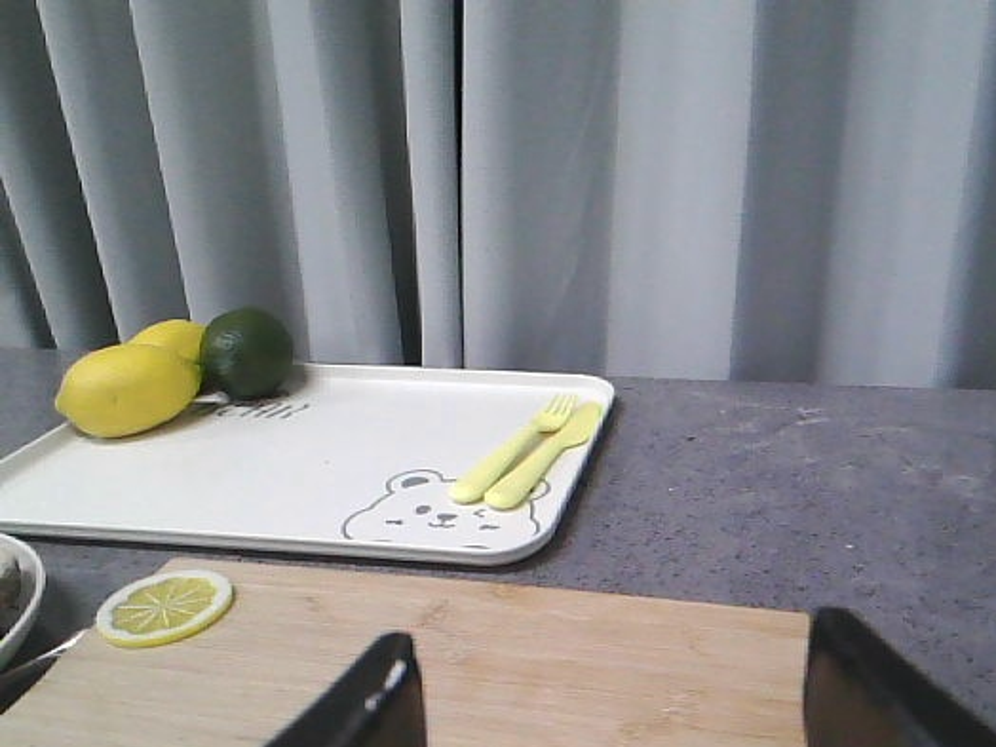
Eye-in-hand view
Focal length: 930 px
| the round white plate at (27, 597) depth along approach from the fingertips (centimeters) | 28.3 |
| the round white plate at (27, 597) side relative to gripper (left/right) | left |
